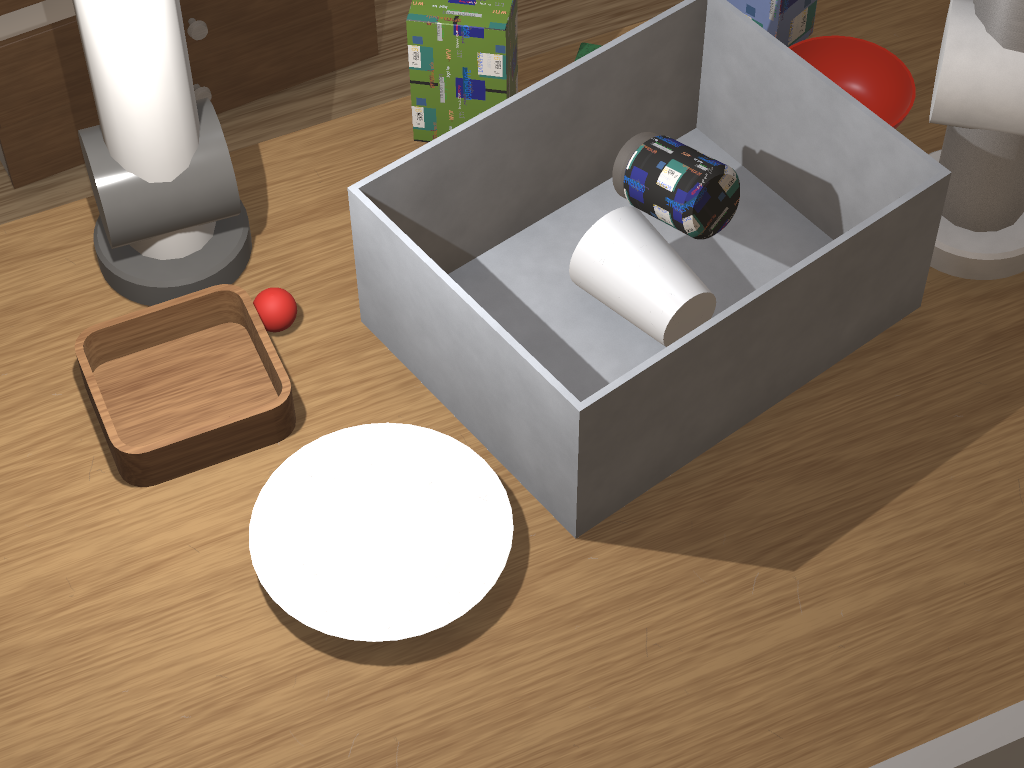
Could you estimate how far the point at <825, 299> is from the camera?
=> around 1.66 meters
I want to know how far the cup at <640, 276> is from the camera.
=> around 1.72 meters
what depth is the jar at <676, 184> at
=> around 1.70 meters
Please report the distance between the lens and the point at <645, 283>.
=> around 1.71 meters
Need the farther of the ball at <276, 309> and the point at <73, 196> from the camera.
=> the point at <73, 196>
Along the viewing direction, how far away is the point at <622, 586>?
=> around 1.61 meters
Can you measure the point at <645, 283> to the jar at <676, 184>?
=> around 0.09 meters
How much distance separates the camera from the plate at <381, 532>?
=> around 1.64 meters
